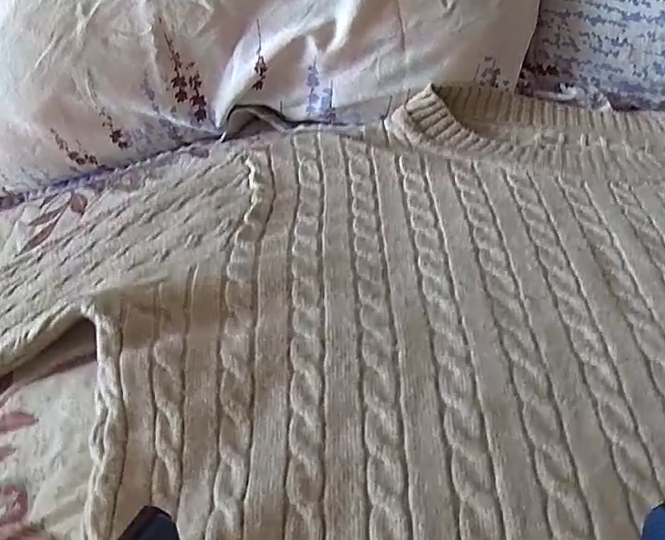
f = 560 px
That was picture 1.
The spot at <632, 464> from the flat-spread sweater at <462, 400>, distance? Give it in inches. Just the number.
2.4
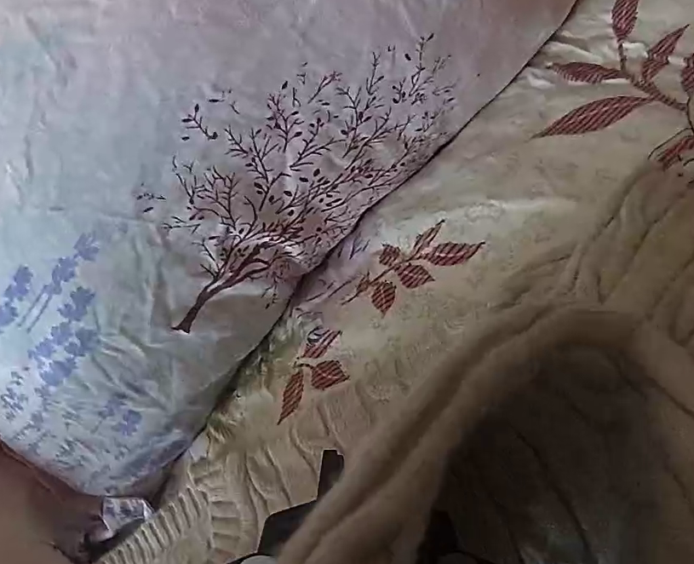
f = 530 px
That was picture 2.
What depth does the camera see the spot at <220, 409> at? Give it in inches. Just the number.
9.2
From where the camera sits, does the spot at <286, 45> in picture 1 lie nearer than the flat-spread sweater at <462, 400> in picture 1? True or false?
False.
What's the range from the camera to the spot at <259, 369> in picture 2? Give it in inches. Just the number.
8.9
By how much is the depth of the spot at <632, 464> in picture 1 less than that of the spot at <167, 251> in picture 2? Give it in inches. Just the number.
1.0
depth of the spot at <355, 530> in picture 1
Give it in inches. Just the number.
5.8
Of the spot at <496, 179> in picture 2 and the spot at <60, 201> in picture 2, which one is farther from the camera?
spot at <496, 179> in picture 2
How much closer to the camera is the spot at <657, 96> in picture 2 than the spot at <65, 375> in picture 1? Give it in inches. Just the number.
3.4
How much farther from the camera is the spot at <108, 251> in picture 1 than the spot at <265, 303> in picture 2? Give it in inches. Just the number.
3.5
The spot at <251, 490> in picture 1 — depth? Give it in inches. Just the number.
6.4
